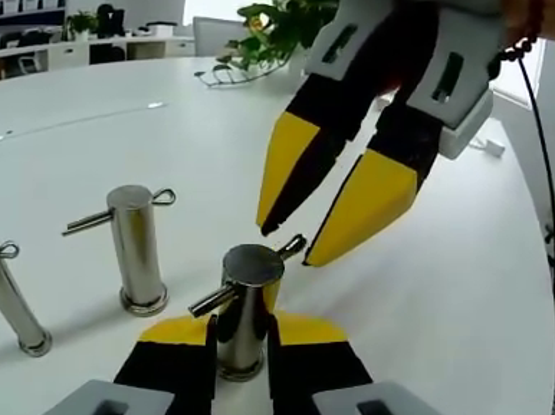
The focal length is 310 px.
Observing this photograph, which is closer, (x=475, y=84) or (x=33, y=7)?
(x=475, y=84)

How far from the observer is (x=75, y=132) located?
30.5 centimetres

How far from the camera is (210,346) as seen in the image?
0.272ft

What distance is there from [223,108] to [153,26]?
386.8cm

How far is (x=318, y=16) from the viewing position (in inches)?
23.23

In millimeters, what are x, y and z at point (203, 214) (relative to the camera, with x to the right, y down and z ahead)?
(-54, 6, 219)

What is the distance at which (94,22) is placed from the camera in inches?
94.25

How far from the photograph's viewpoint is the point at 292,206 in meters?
0.119

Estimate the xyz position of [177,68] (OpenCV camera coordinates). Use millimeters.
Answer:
(-291, -415, 803)

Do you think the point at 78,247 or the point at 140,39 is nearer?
the point at 78,247

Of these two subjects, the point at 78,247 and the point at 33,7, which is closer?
the point at 78,247

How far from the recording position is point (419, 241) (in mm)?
236

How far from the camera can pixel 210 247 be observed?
19.0cm

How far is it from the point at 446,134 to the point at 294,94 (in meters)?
0.621

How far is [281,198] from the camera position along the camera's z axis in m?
0.114

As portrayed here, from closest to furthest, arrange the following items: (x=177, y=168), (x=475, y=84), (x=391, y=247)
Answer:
(x=475, y=84) → (x=391, y=247) → (x=177, y=168)

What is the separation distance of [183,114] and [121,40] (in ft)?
10.374

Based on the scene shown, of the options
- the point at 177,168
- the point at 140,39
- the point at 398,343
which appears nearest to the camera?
the point at 398,343

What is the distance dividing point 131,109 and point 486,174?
595 millimetres

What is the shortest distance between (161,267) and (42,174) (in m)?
0.170

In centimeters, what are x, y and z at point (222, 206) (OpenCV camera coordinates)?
(-4.2, -0.1, 23.2)

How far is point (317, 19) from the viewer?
593 mm

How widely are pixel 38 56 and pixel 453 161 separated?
171.85 inches
